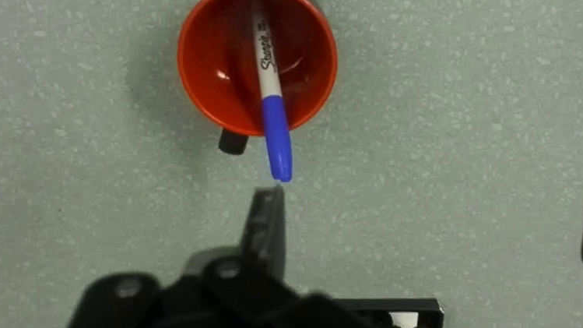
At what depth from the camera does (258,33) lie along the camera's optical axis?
1.143ft

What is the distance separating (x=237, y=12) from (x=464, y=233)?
0.249m

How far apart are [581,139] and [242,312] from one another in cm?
39.1

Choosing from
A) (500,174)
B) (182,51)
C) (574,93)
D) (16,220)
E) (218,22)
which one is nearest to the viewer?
(182,51)

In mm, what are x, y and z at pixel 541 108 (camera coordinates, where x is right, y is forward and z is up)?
(184, 410, 41)

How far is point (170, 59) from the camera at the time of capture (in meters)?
0.406

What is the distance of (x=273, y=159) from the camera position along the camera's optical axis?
1.044 ft

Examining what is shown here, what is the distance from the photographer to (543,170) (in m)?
0.431

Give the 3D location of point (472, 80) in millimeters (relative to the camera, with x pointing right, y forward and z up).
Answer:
(130, 403, 60)

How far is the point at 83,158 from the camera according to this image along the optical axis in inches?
17.46

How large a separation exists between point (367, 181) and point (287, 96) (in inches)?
4.29

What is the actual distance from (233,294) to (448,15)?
0.325 metres

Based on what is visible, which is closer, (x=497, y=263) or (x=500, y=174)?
(x=500, y=174)

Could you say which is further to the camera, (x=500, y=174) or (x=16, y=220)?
(x=16, y=220)

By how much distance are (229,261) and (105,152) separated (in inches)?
13.65

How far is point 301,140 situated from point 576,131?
20.6 centimetres

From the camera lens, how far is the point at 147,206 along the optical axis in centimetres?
46.0

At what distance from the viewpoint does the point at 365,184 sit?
44.2cm

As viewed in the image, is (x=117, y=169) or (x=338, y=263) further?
(x=338, y=263)

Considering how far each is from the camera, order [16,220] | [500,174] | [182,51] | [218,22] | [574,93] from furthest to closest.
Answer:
[16,220]
[500,174]
[574,93]
[218,22]
[182,51]

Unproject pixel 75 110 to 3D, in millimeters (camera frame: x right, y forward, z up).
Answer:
(-157, 427, 40)

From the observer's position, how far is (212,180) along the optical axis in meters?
0.447

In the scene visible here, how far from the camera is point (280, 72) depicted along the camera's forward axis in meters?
0.398
